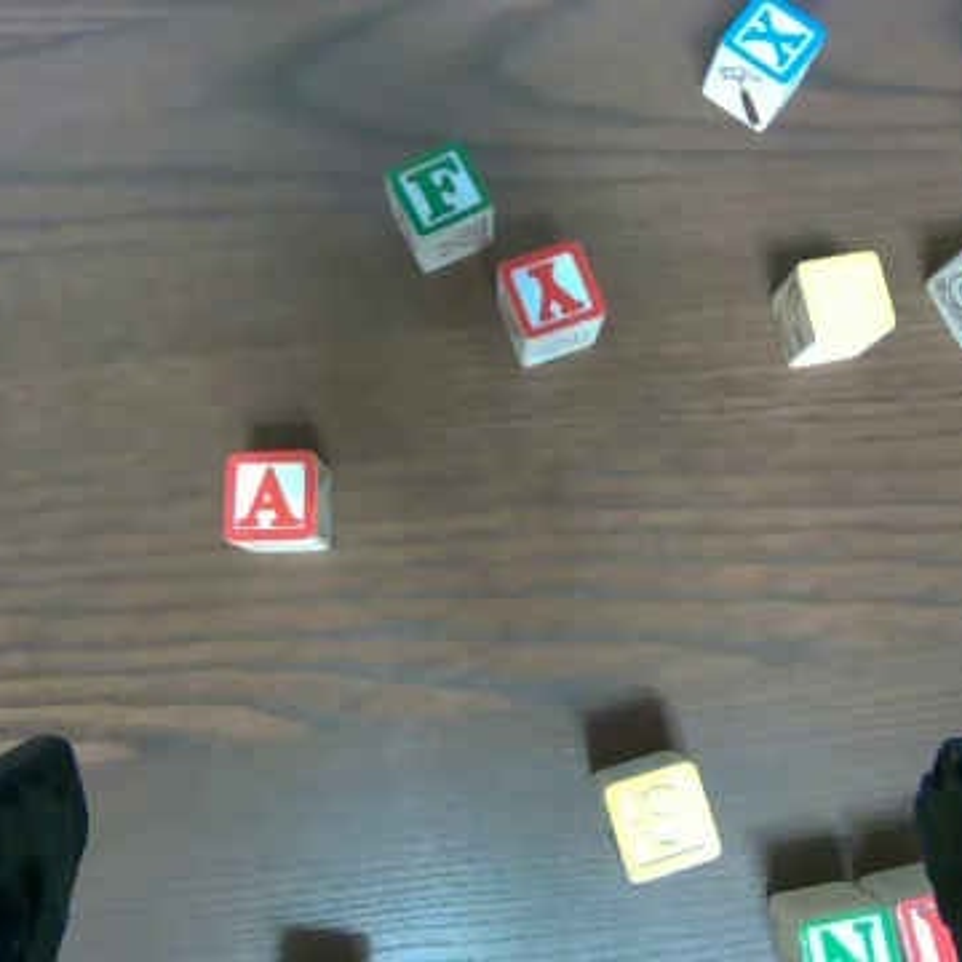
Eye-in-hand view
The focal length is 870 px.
> Not the length, the width: how wide is the yellow-faced cube? Answer in meters. Roughly is fine.
approx. 0.03 meters
> I want to know how far the yellow-faced cube is from the camera. Answer in meters. Roughly is fine.
approx. 0.27 meters
